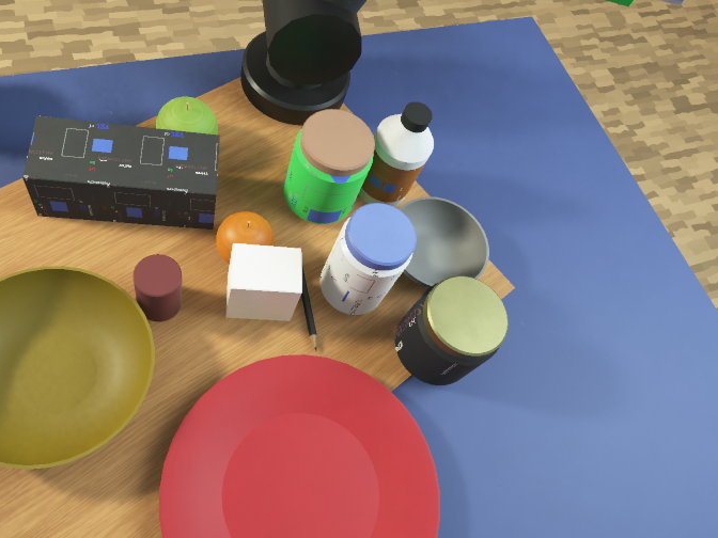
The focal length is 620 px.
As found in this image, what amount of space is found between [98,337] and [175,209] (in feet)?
0.491

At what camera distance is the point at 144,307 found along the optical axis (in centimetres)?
58.4

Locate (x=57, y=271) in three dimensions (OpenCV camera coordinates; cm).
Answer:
(-28.2, 0.2, 56.1)

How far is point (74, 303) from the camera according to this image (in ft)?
1.903

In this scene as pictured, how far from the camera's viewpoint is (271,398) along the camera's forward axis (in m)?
0.597

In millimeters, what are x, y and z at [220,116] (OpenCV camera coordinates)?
(-168, -185, 740)

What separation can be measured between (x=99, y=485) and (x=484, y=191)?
551 millimetres

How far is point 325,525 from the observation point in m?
0.564

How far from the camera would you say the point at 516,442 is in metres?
0.655

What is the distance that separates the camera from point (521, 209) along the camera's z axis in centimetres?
79.7

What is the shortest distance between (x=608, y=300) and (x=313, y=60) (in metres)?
0.452

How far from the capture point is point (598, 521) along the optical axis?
641 millimetres

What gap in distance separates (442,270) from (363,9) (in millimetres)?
1584

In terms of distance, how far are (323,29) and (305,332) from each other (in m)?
0.318

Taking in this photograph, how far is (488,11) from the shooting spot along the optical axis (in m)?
2.196

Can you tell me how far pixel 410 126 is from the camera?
2.084 ft

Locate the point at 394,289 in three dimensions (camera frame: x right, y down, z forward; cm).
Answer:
(4.0, 2.3, 69.6)
